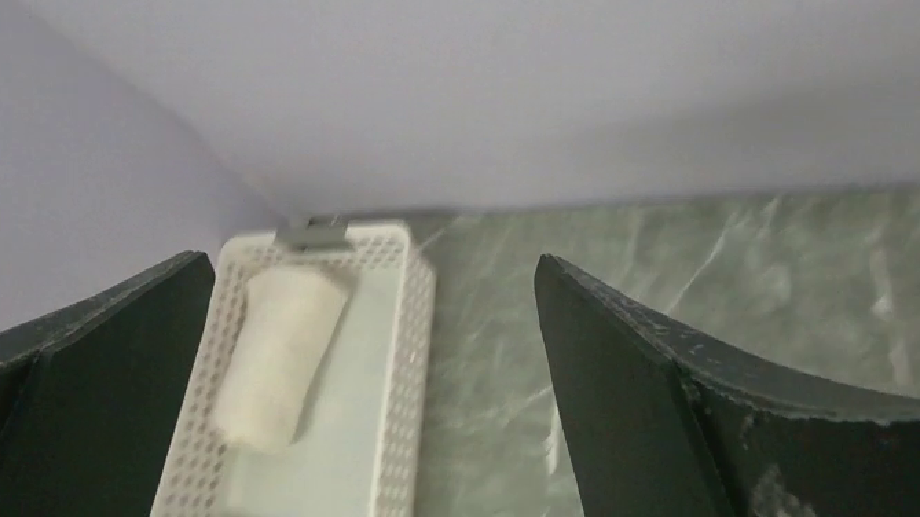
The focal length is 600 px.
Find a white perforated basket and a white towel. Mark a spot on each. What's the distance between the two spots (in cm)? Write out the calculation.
White perforated basket: at (193, 486), depth ≈ 52.6 cm
White towel: at (297, 297), depth ≈ 55.1 cm
Offset across the image ≈ 18.7 cm
Depth offset = 55.1 − 52.6 = 2.5 cm
Distance = √(offset across the image² + depth offset²) = √(18.7² + 2.5²) = 18.9 cm
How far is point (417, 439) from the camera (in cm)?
49.9
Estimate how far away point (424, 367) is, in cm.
52.3
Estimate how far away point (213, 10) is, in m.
0.408
